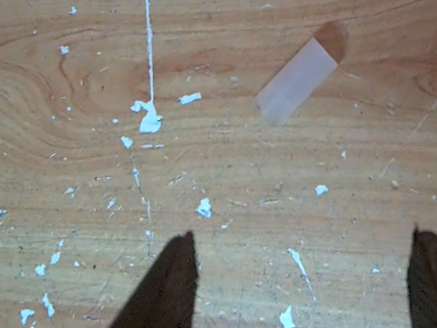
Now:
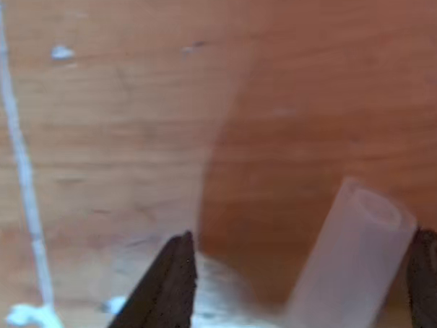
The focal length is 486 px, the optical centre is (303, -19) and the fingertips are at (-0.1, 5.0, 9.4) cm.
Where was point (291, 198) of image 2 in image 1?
[270, 45]
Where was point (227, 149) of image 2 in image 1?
[243, 24]
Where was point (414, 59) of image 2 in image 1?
out of view
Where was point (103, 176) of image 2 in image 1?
[185, 37]
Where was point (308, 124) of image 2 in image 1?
[280, 11]
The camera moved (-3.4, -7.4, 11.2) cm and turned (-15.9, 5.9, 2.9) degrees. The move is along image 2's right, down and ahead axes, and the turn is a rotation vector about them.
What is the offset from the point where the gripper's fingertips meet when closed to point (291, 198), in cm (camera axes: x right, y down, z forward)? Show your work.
Same point in image 1: (270, 45)
Lens distortion: small
With the camera's turn undone = (270, 45) rotated by (15.9, -5.9, -2.9) degrees = (219, -88)
Parallax in y = -88 - 198 = -286 px
Pixels from centre = -88 - (-19) = -69 px
Depth = (focal length * move down - pixels from centre * move ahead) / parallax = (486 * (-7.4) - (-69) * 11.2) / (-286) = (-3596.4 - (-772.8)) / (-286) = -2823.6 / (-286) = 9.9 cm
Right of the camera ~ -0.3 cm
Down from the camera ~ 4.2 cm
From the fingertips = (right, down, depth) - fingertips = (-0.3, 4.2, 9.9) - (-0.1, 5.0, 9.4) = (-0.2, -0.8, 0.5) cm
Would the fingertips close on that exact spot? maybe
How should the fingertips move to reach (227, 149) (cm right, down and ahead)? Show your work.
Same point in image 1: (243, 24)
Lens distortion: small
With the camera's turn undone = (243, 24) rotated by (15.9, -5.9, -2.9) degrees = (189, -108)
Parallax in y = -108 - 149 = -257 px
Pixels from centre = -108 - (-19) = -89 px
Depth = (focal length * move down - pixels from centre * move ahead) / parallax = (486 * (-7.4) - (-89) * 11.2) / (-257) = (-3596.4 - (-996.8)) / (-257) = -2599.6 / (-257) = 10.1 cm
Right of the camera ~ -1.6 cm
Down from the camera ~ 3.3 cm
From the fingertips = (right, down, depth) - fingertips = (-1.6, 3.3, 10.1) - (-0.1, 5.0, 9.4) = (-1.5, -1.7, 0.7) cm
Would the fingertips close on that exact spot? maybe
